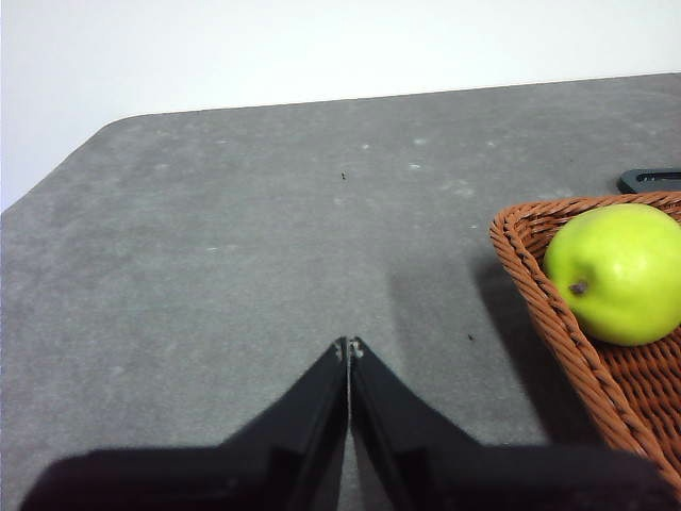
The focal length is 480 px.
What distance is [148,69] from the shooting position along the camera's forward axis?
682 millimetres

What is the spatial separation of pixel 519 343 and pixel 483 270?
0.075m

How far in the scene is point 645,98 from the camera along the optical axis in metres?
0.637

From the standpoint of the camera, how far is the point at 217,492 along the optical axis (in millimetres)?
52

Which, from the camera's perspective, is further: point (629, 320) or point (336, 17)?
point (336, 17)

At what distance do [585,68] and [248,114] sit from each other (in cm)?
49.9

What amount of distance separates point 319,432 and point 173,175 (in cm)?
50.0

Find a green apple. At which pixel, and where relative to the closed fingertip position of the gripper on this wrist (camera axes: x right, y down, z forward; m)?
[618, 272], offset (0.125, -0.022, 0.104)

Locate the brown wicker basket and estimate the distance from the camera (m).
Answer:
(552,319), 0.212 m

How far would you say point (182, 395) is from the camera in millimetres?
273

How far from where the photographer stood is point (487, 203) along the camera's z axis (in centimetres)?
43.6

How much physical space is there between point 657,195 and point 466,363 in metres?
0.159

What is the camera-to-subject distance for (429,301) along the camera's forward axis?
328mm

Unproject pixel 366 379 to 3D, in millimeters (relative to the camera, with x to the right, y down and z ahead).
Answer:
(4, 27, 105)

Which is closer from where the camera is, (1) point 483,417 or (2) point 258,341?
(1) point 483,417

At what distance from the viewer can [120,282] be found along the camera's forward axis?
36.8 centimetres

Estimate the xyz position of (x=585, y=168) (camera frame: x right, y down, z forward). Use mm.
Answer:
(235, -87, 482)

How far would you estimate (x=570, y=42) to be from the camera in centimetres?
69.3

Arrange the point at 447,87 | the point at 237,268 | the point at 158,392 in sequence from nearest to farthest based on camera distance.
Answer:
the point at 158,392, the point at 237,268, the point at 447,87
